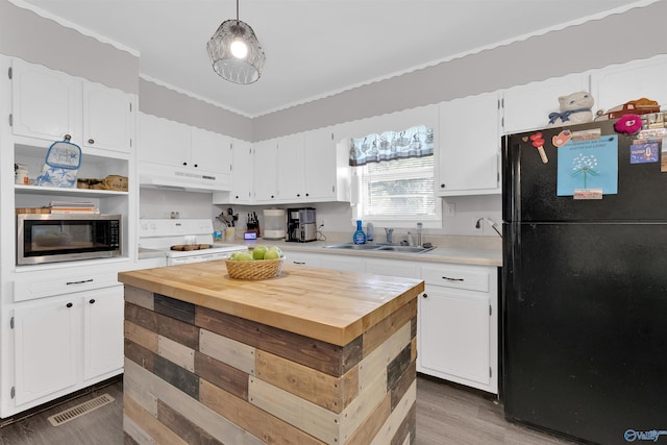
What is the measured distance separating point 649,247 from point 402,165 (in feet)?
6.51

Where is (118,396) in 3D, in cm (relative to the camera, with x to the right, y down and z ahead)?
(-148, 120, 214)

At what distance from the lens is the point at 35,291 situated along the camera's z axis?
1.90 metres

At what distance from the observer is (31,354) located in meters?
1.90

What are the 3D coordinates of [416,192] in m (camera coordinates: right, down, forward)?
(0.82, -0.30, 3.08)

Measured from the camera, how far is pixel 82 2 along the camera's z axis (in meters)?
2.01

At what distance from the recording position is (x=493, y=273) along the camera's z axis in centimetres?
204

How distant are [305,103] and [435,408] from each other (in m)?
3.22

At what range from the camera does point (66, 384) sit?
6.64 ft

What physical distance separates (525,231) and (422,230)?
48.6 inches

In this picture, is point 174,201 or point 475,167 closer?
point 475,167

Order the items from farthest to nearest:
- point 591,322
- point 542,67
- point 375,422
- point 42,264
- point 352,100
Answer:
point 352,100 > point 542,67 > point 42,264 > point 591,322 > point 375,422

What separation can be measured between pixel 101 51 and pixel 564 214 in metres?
3.27

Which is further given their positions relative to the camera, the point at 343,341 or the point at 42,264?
the point at 42,264

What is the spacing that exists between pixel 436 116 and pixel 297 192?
1.66m

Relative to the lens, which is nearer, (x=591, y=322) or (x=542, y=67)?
(x=591, y=322)

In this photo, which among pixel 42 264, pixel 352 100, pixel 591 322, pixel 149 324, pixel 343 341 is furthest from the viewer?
pixel 352 100

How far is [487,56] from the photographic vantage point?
2557 mm

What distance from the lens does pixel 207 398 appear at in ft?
3.67

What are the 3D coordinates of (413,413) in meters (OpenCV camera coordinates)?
(0.34, 0.81, 1.33)

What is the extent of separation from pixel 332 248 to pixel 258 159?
1692 millimetres

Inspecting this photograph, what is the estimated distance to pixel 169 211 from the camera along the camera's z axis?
336 centimetres

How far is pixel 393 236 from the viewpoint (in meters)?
3.12
